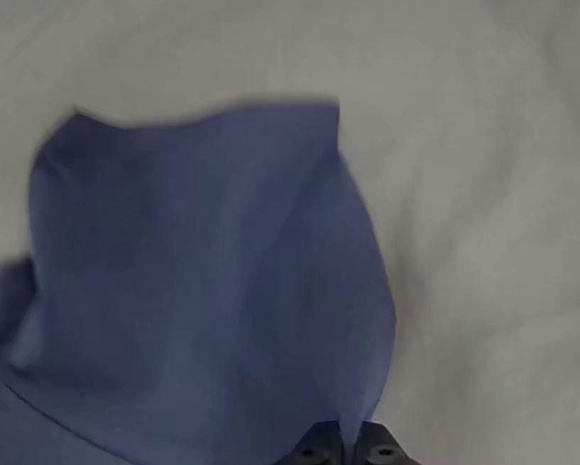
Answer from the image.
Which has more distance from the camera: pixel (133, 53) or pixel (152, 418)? Pixel (133, 53) lies farther out.
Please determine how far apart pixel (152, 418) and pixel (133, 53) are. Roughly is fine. Around 25 cm, point to point.
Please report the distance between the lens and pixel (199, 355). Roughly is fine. About 14 cm from the camera.
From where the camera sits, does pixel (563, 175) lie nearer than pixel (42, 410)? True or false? False
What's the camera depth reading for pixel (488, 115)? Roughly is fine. Looks like 20 cm.
